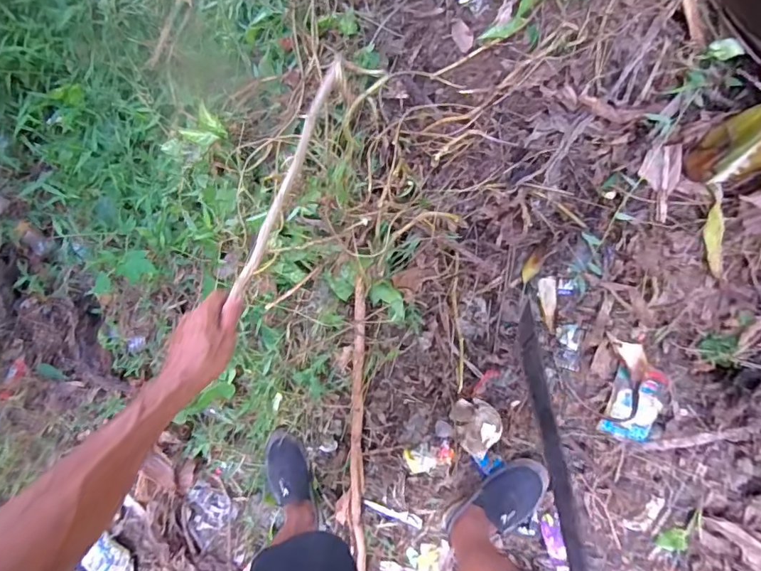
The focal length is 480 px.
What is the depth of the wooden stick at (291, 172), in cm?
69.5
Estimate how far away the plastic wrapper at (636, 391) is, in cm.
99.8
